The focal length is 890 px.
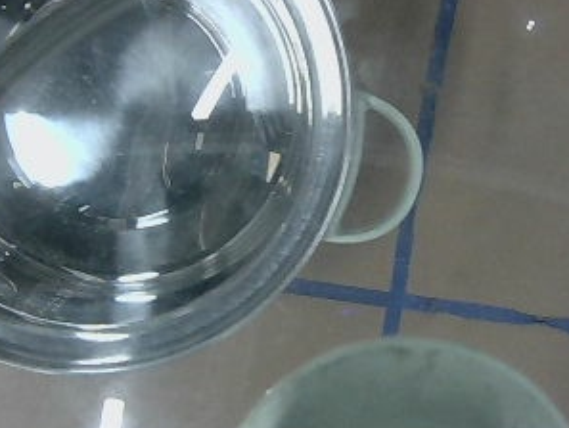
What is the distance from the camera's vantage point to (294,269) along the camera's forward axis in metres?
0.428

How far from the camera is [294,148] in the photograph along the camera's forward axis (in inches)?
17.15

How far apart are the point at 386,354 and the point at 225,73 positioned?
296mm

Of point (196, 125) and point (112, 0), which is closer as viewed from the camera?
point (112, 0)

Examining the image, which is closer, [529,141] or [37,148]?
[37,148]

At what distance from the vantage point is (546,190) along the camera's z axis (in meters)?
0.531

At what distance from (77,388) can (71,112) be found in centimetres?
20.2

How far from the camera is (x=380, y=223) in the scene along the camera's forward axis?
529 mm

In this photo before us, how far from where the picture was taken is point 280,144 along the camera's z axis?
437 mm

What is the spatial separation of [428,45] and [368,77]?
0.040 m

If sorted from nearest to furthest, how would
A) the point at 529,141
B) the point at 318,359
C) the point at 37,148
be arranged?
the point at 318,359
the point at 37,148
the point at 529,141

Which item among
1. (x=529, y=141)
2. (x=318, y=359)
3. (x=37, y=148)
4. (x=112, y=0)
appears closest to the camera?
(x=318, y=359)

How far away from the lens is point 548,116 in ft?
1.715

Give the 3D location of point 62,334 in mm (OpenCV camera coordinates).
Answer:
(-98, 53, 403)

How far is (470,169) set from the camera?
1.736 feet

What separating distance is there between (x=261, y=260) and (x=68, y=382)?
18.5cm

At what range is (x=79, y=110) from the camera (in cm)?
42.3

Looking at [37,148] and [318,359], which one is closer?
[318,359]

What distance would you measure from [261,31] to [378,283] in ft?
0.621

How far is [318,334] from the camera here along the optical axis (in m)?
0.544

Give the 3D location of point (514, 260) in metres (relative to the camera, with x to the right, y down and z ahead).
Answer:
(0.141, 0.028, 0.537)

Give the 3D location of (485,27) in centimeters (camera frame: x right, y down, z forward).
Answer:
(11.8, -10.9, 51.5)

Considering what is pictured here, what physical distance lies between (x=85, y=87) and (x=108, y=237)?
0.232 ft
